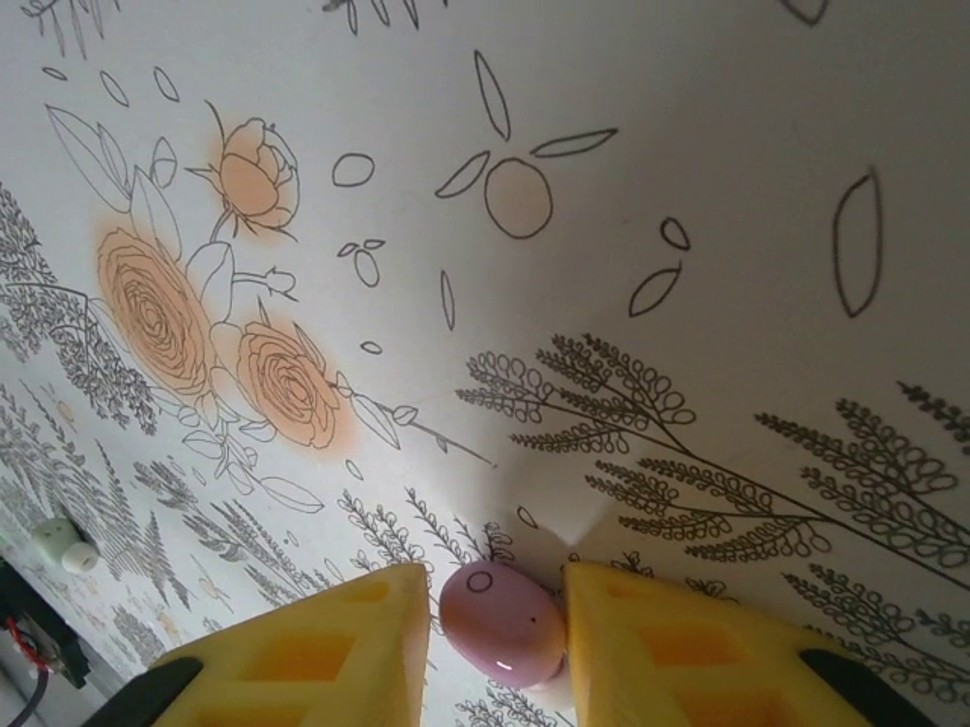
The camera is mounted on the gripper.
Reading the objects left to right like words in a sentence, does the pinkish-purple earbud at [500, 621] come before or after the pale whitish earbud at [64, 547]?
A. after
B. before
A
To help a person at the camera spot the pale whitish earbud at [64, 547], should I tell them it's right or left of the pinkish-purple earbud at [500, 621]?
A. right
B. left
B
